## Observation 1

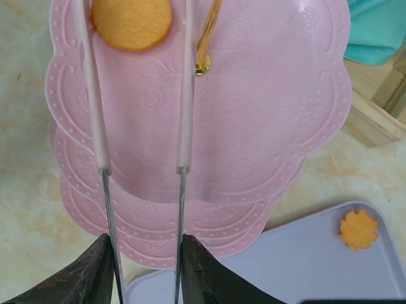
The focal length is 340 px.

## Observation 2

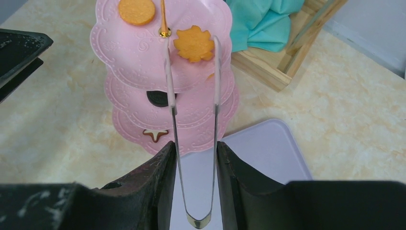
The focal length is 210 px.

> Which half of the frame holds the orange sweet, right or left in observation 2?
Left
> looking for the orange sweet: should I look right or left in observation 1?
Left
